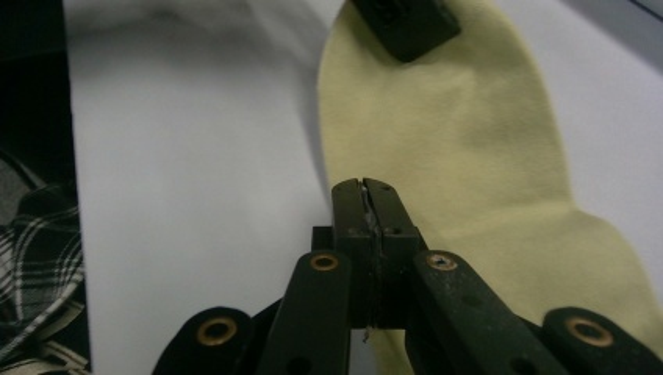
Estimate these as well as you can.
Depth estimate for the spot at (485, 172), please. 0.101 m
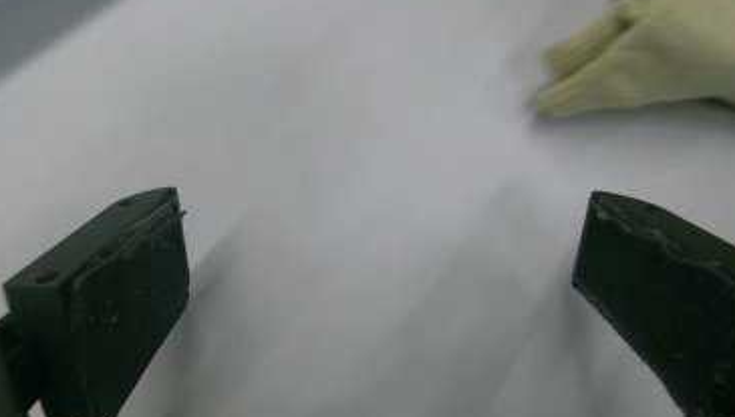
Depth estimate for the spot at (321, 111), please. 0.127 m
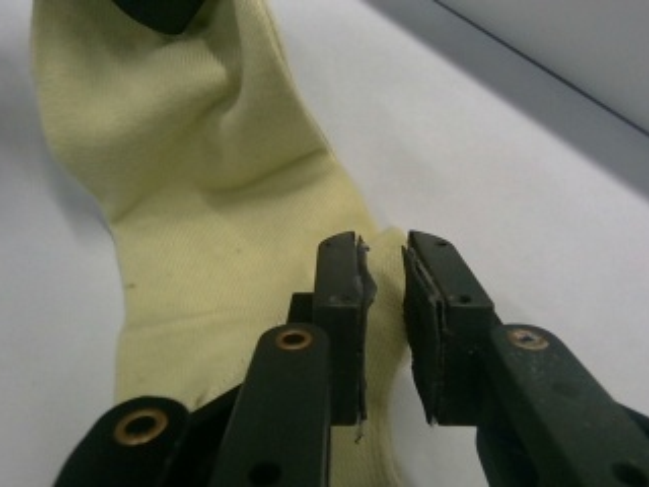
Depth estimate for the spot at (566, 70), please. 0.176 m
